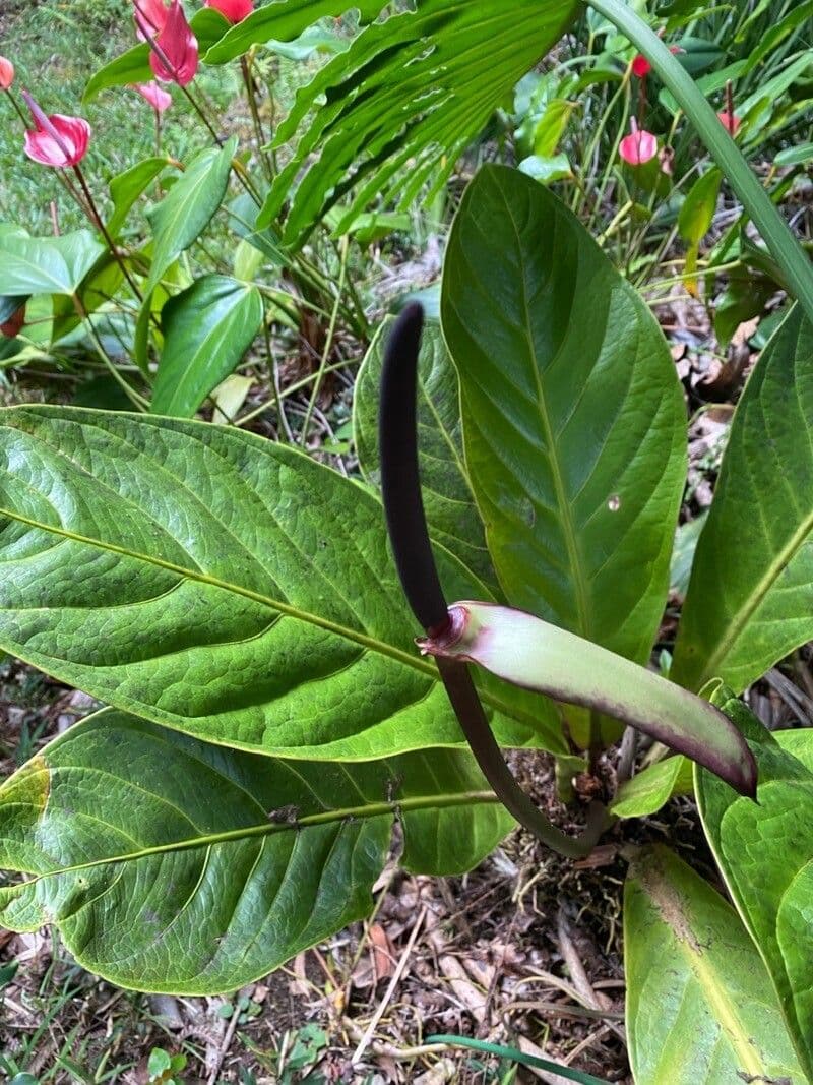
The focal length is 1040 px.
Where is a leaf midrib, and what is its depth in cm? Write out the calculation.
Location: (288, 826)
Opposite edges: (5, 887), (491, 791)
Size in the image = √((491 - 5)² + (887 - 791)²) = 495 px
Physical size ≈ 27.3 cm
Distance from the camera = focal length · physical size / size in the image = 1040 · 27.3 / 495 = 57.4 cm
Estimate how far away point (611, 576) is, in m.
0.620
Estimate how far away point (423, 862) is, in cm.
57.9
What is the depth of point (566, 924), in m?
0.667
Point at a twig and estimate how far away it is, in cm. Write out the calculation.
Location: (388, 989)
Opposite edges: (352, 1064), (425, 905)
Size in the image = √((425 - 352)² + (1064 - 905)²) = 175 px
Physical size ≈ 11.2 cm
Distance from the camera = focal length · physical size / size in the image = 1040 · 11.2 / 175 = 66.6 cm
